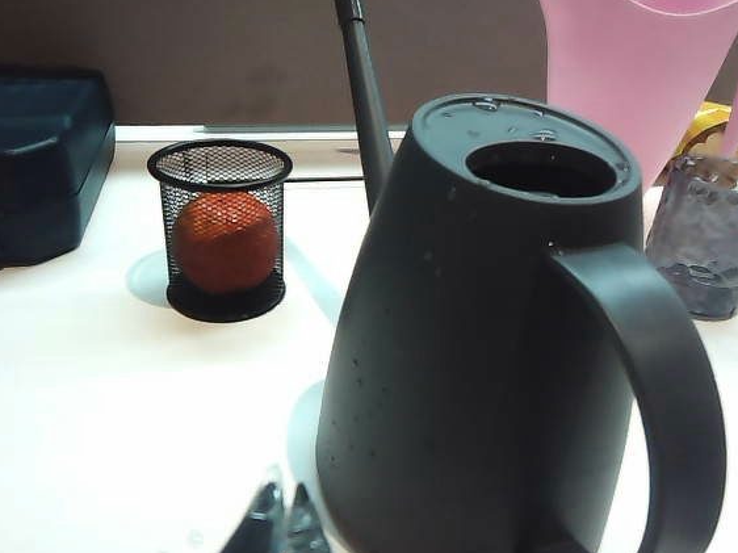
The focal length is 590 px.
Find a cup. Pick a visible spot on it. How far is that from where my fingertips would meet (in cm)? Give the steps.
Where the fingertips would meet: at (282, 507), depth ≈ 9.5 cm
Cup: at (699, 239), depth ≈ 40.6 cm
Forward = object depth − fingertip depth = 40.6 − 9.5 = 31.1 cm
Right of the fingertips ≈ 25.2 cm
Down from the fingertips ≈ -5.7 cm
Distance = √(forward² + right² + down²) = √(31.1² + 25.2² + (-5.7)²) = 40.4 cm
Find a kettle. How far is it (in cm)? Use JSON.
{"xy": [508, 318], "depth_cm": 18.5}
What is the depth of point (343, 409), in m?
0.24
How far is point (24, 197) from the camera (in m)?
0.42
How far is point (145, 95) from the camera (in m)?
0.67
